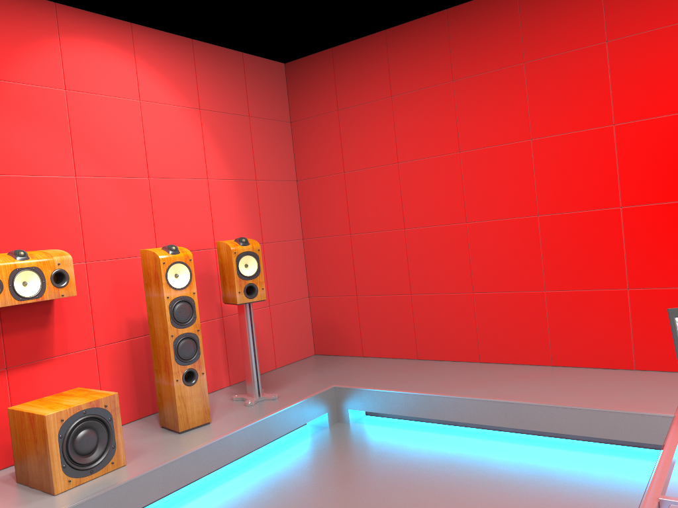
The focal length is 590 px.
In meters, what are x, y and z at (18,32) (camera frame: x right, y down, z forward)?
(-1.74, -1.20, 3.18)

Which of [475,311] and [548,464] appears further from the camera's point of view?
[475,311]

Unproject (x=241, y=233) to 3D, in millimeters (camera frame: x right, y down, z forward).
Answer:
(-738, -153, 4436)

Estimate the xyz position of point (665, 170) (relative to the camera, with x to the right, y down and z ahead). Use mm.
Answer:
(1891, -486, 3404)

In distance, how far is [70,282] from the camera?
3.09 metres

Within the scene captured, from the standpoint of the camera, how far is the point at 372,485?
2.93m

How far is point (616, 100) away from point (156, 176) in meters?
2.91

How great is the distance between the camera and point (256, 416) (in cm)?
344

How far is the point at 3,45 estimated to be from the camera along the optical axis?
311 cm

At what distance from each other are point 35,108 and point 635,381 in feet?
12.1

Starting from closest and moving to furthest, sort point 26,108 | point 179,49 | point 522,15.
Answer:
point 26,108 < point 522,15 < point 179,49

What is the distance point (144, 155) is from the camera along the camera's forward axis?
3.78 metres

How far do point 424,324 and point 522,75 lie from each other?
1.88 m

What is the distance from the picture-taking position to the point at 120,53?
12.1 feet

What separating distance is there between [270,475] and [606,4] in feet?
11.0

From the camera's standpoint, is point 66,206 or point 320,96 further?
point 320,96

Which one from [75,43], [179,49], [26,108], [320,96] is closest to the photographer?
[26,108]

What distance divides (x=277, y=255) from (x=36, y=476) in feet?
8.12

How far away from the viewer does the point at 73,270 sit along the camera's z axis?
3.10 metres

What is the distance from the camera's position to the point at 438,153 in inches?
166

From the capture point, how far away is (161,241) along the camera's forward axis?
3.85 metres

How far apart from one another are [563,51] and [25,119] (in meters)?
3.18

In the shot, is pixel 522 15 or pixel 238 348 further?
pixel 238 348
